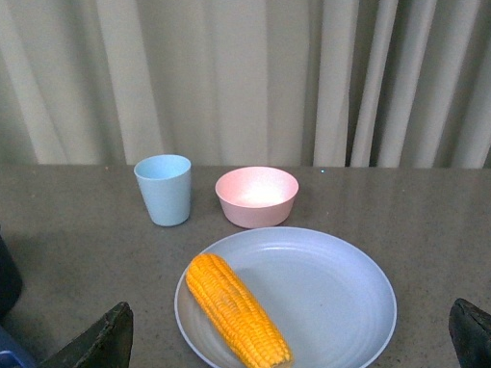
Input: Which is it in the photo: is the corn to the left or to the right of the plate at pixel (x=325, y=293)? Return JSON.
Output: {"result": "left"}
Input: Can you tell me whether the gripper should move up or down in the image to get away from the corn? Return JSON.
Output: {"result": "up"}
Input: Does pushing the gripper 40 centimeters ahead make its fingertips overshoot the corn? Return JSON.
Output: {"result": true}
